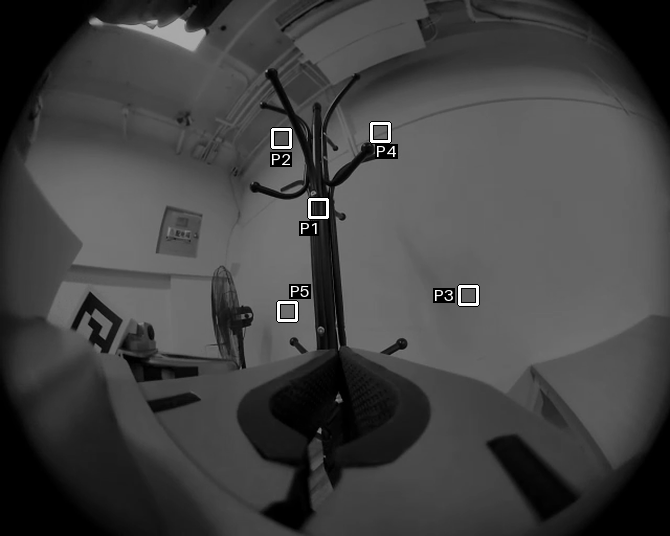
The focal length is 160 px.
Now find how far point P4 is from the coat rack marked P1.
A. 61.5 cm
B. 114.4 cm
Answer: B
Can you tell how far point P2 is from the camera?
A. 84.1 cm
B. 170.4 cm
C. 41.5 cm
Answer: B
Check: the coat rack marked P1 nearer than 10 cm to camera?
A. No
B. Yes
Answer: A
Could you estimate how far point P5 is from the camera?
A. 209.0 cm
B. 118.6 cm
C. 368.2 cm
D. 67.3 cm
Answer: B
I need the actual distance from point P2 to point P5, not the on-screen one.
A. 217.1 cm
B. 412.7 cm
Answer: A
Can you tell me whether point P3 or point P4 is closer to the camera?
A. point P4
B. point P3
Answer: B
